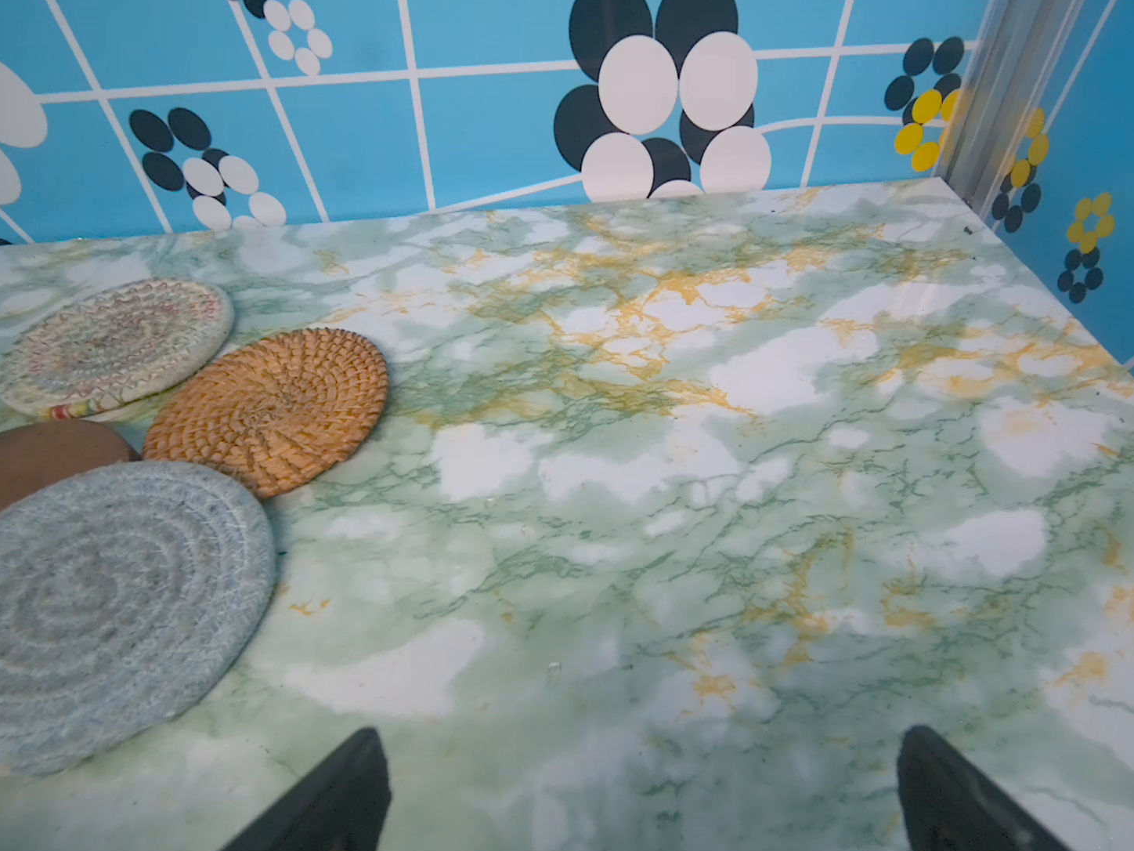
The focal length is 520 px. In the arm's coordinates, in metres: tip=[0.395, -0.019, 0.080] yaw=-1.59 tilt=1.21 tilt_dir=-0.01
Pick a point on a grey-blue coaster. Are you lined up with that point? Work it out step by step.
Grey-blue coaster: at (84, 616)
Spot straight below the gripper: (632, 833)
Error right in the image ≈ -0.184 m
Error up in the image ≈ 0.053 m
Image right, in the arm's axes = (cos(yaw), sin(yaw)) = (cos(-1.59), sin(-1.59)) = (-0.019, -1.000)
Image up, in the arm's axes = (-sin(yaw), cos(yaw)) = (1.000, -0.019)
Move = error right × image right + error up × image up = -0.184 × (-0.019, -1.000) + 0.053 × (1.000, -0.019) = (0.056, 0.183) m
Target = tip + move = (0.395, -0.019) + (0.056, 0.183) = (0.451, 0.164) m
Distance to move = √(0.056² + 0.183²) = 0.191 m
Lined up (within 0.02 m)? 0.191 ≥ 0.02, so no
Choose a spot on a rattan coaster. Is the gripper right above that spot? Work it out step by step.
Rattan coaster: at (278, 411)
Spot straight below the gripper: (632, 833)
Error right in the image ≈ -0.167 m
Error up in the image ≈ 0.153 m
Image right, in the arm's axes = (cos(yaw), sin(yaw)) = (cos(-1.59), sin(-1.59)) = (-0.019, -1.000)
Image up, in the arm's axes = (-sin(yaw), cos(yaw)) = (1.000, -0.019)
Move = error right × image right + error up × image up = -0.167 × (-0.019, -1.000) + 0.153 × (1.000, -0.019) = (0.156, 0.164) m
Target = tip + move = (0.395, -0.019) + (0.156, 0.164) = (0.551, 0.145) m
Distance to move = √(0.156² + 0.164²) = 0.226 m
Lined up (within 0.02 m)? 0.226 ≥ 0.02, so no
